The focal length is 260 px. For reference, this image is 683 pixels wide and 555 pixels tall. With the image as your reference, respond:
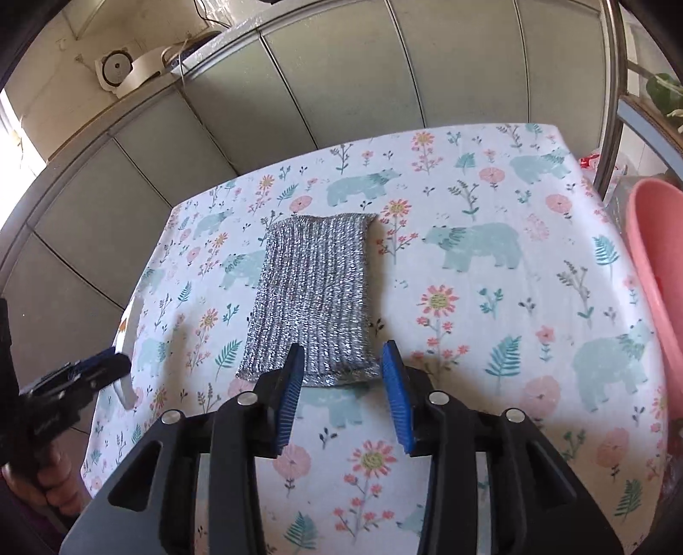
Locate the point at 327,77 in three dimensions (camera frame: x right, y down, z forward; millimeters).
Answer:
(-47, -638, 639)

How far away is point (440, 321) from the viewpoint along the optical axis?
134 millimetres

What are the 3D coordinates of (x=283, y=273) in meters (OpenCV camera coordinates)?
(-0.041, -0.006, 0.181)

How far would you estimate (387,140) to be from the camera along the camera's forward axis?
0.755 ft

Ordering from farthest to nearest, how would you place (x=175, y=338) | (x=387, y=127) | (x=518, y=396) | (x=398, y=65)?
1. (x=387, y=127)
2. (x=398, y=65)
3. (x=175, y=338)
4. (x=518, y=396)

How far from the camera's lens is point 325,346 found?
13.8cm

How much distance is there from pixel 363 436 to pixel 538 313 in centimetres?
11.3

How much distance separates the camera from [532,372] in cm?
9.9

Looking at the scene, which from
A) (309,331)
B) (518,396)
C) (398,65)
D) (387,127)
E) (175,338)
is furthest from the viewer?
(387,127)

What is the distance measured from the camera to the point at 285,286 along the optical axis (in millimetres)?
174

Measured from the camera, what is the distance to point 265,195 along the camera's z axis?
0.873 feet

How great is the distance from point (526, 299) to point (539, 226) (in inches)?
2.35

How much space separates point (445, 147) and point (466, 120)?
719mm

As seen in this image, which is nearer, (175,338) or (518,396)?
(518,396)

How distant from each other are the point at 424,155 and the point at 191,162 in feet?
2.87

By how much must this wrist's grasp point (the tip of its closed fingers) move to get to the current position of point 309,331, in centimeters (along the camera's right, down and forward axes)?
(-2.0, -0.8, 1.7)

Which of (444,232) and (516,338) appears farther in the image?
(444,232)

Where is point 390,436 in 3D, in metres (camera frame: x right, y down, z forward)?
(0.023, 0.074, 0.109)

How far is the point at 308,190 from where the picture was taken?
24.1cm

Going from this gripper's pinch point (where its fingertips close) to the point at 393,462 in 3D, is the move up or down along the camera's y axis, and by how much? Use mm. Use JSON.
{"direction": "down", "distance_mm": 49}

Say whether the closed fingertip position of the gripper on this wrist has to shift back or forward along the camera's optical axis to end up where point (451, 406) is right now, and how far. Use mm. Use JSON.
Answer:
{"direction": "back", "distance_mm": 57}

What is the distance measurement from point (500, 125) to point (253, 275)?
0.890 ft

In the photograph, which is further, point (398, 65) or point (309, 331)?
point (398, 65)

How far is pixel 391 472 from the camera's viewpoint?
0.322 feet

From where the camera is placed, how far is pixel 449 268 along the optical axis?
14.9 cm

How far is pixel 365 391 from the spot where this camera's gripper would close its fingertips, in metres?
0.02

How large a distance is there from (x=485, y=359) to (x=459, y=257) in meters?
0.07
